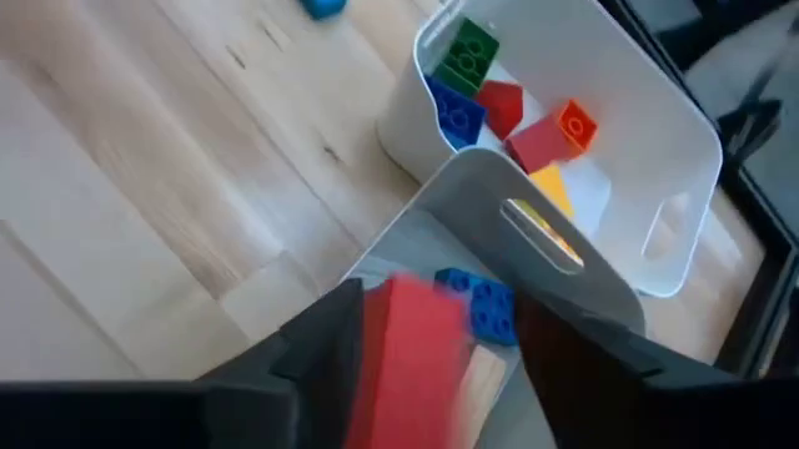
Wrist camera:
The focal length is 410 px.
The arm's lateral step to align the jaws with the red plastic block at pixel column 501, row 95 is 5.5 centimeters to the right.
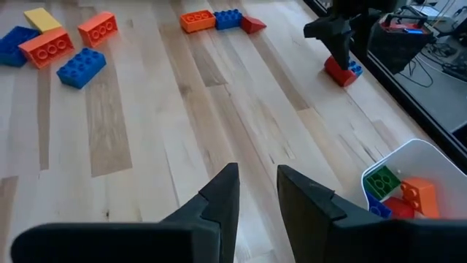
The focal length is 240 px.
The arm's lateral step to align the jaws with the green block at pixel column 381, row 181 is 18.6 centimeters to the right.
